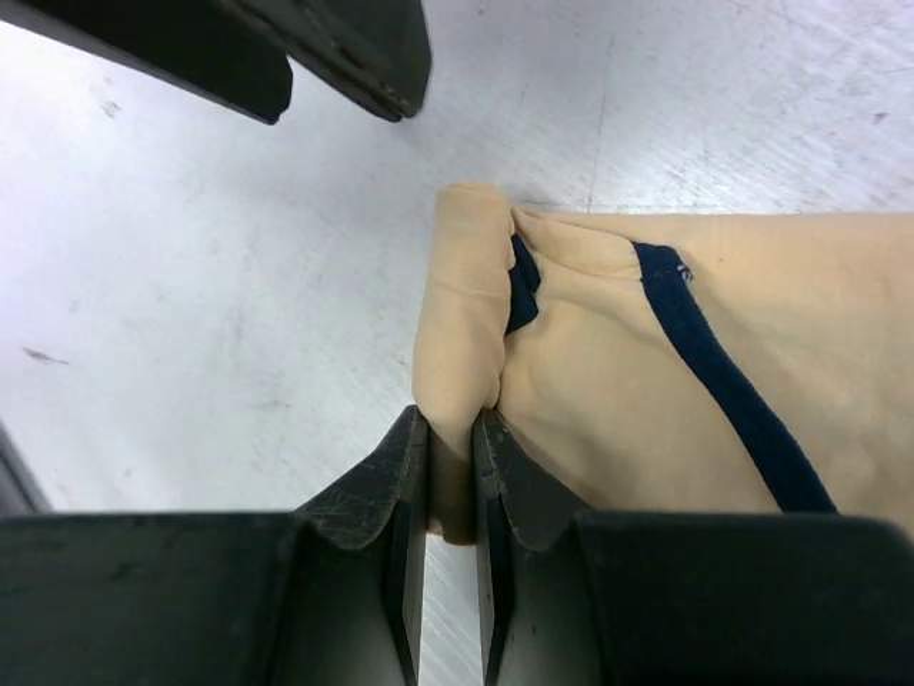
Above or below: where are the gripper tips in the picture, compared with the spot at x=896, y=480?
above
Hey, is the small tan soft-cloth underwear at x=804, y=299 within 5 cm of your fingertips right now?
no
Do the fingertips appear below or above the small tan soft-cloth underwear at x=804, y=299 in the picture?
below
